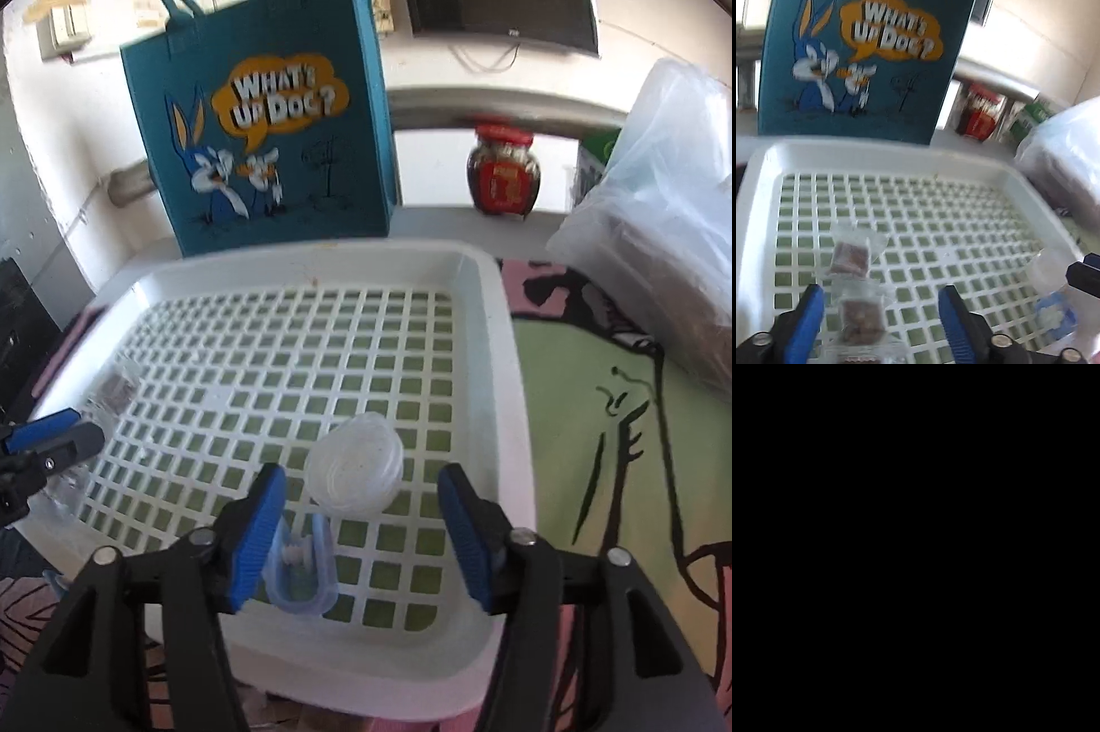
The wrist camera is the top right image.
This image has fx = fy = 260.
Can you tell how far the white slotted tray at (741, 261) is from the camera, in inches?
Close to 4.3 inches.

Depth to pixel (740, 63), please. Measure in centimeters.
28.9 centimeters.

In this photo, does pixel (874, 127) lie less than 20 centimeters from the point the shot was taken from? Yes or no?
no

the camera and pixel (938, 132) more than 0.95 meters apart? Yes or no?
no

